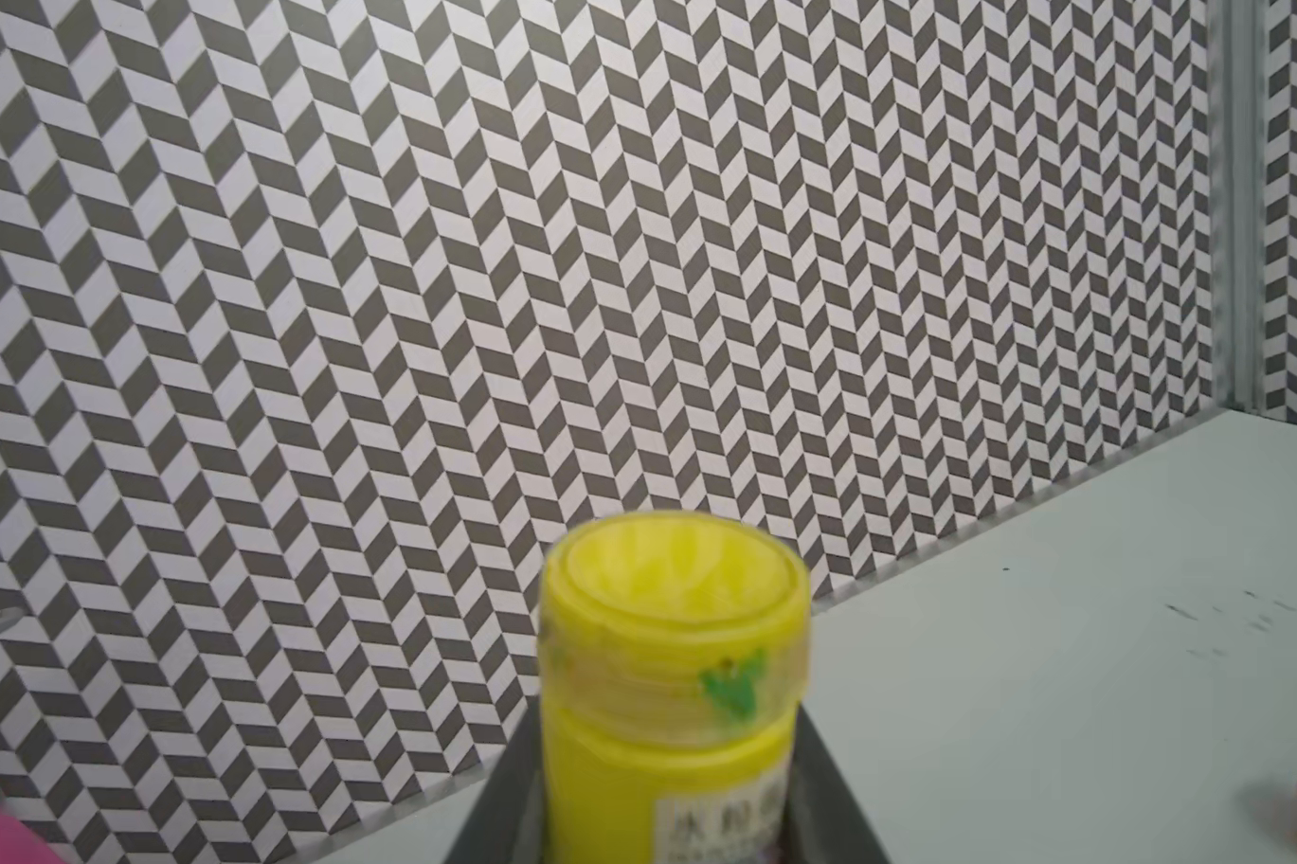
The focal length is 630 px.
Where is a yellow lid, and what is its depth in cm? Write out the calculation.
Location: (718, 608)
Edge pixels: (541, 625), (807, 630)
Span in the image = √((807 - 541)² + (630 - 625)²) = 266 px
Actual span ≈ 3.2 cm
Distance = focal length × actual span / span in the image = 630 × 3.2 / 266 = 7.6 cm
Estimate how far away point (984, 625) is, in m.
0.516
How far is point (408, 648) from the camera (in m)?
0.504
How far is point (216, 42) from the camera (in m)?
0.386
